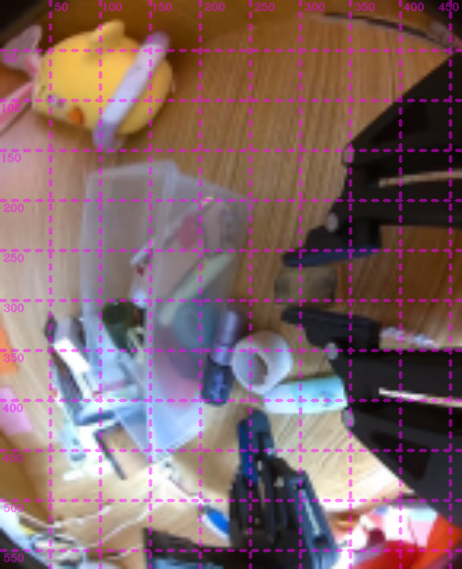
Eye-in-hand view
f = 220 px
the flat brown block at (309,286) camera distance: 4 inches
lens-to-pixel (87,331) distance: 9 inches
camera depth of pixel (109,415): 11 inches
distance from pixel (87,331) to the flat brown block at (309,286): 10 inches
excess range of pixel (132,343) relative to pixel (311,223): 4 inches
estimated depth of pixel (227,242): 6 inches
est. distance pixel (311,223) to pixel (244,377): 4 inches
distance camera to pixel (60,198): 10 inches
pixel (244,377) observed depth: 6 inches
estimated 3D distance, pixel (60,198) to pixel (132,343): 10 inches
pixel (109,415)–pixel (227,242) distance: 13 inches
